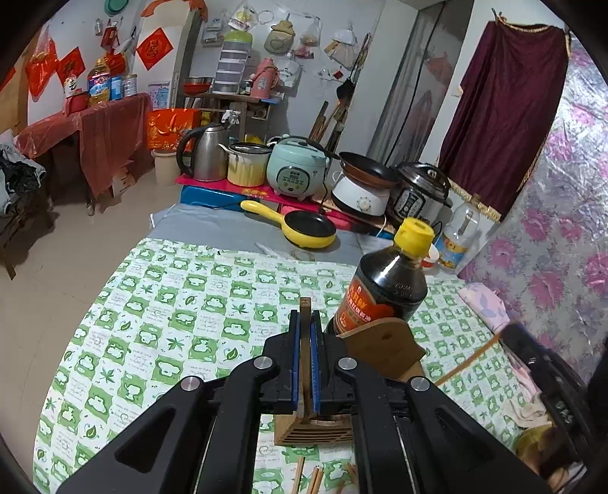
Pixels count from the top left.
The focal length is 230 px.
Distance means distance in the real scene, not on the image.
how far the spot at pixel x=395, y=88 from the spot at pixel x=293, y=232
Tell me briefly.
I get 199.3 cm.

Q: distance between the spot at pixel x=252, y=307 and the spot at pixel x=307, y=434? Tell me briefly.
Straight line: 25.7 cm.

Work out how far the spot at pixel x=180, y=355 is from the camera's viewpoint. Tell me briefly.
About 28.9 cm.

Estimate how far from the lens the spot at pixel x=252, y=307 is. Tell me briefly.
The camera is 40.9 cm from the spot at pixel x=252, y=307.

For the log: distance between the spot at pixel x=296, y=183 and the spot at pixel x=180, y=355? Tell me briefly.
The distance is about 66.1 cm.

